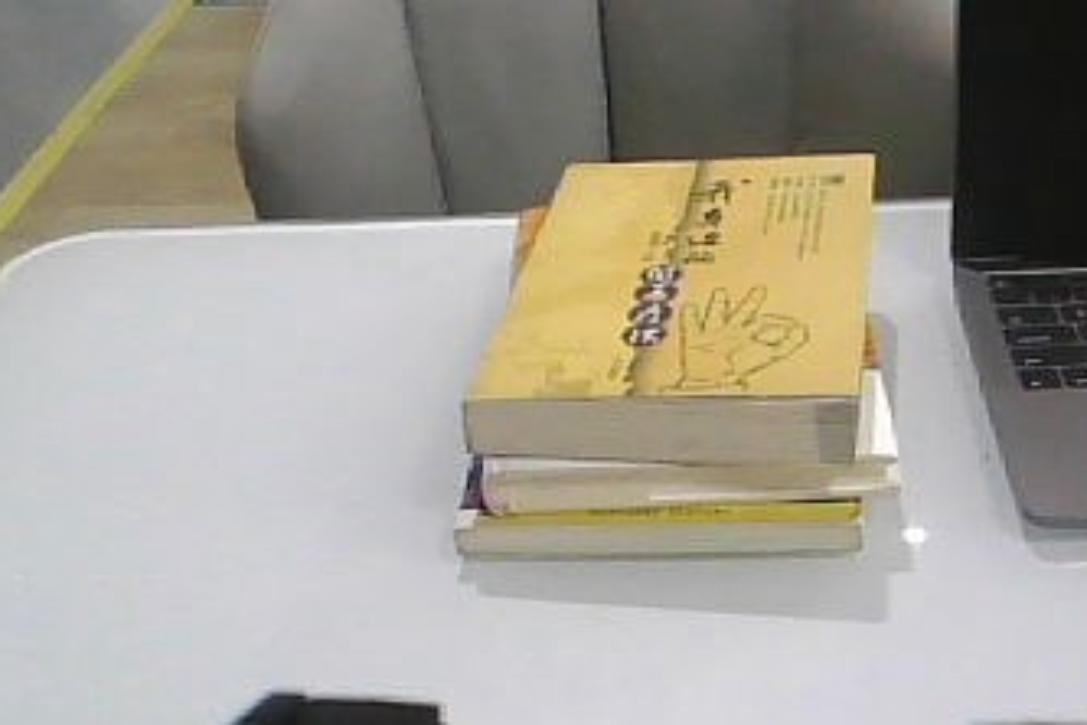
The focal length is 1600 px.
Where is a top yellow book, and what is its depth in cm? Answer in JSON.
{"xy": [683, 324], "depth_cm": 62.0}
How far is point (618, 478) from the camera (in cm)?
59.6
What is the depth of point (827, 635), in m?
0.566
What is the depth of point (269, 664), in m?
0.564
